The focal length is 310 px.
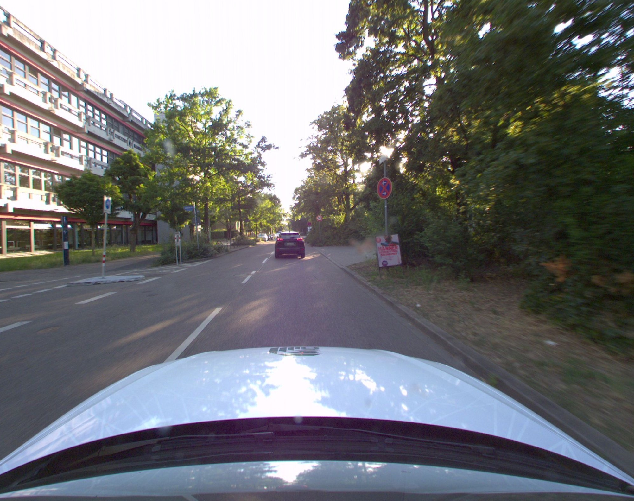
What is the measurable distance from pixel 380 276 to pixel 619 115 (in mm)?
5768

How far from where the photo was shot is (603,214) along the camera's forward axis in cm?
382

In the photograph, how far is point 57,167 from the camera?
25171 millimetres

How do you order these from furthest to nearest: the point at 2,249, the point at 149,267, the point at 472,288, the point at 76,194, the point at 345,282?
the point at 2,249 > the point at 76,194 > the point at 149,267 > the point at 345,282 > the point at 472,288

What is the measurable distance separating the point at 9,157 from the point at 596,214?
31806mm

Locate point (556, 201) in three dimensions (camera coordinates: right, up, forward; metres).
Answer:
(3.08, 0.65, 4.28)

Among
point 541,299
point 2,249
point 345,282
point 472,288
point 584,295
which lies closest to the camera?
point 584,295

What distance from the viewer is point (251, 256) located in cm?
1990

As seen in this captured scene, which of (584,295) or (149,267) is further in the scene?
(149,267)

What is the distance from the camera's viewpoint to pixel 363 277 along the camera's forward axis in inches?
377

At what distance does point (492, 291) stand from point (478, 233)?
390 centimetres

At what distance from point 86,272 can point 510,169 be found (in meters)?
17.6

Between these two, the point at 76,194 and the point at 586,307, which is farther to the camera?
the point at 76,194

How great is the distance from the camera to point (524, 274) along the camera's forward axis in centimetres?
541

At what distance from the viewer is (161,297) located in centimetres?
773

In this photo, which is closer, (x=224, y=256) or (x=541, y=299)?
(x=541, y=299)

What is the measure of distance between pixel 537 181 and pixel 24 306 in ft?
35.6

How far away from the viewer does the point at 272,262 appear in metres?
15.3

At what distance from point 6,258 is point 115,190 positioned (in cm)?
1085

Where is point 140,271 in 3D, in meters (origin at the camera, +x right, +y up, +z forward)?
(-8.58, -0.99, 14.21)

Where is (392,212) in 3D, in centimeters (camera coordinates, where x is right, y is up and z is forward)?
(243, 126, 1032)

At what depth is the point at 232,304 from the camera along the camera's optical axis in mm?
6793

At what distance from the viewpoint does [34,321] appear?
5703 millimetres
